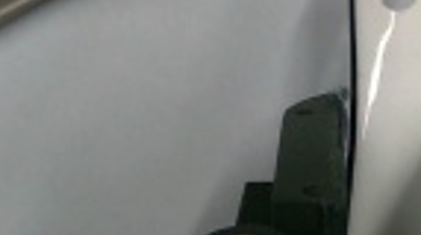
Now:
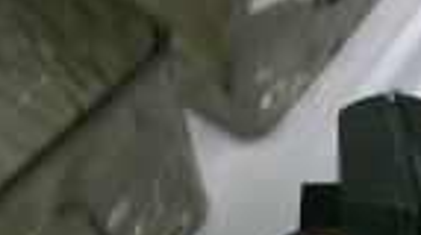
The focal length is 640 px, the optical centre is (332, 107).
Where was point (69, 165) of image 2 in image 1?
out of view
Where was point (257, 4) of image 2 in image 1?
out of view
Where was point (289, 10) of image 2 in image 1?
out of view
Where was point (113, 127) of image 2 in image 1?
out of view
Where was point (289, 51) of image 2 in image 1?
out of view
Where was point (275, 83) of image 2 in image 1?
out of view
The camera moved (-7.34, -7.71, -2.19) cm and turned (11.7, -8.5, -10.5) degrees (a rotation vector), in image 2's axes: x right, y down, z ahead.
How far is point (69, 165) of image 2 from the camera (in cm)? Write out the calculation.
Match in image 1: out of view, so can't triangulate
Estimated depth ≈ 11.9 cm
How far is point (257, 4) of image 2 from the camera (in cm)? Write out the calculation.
Match in image 1: out of view, so can't triangulate
Estimated depth ≈ 15.6 cm
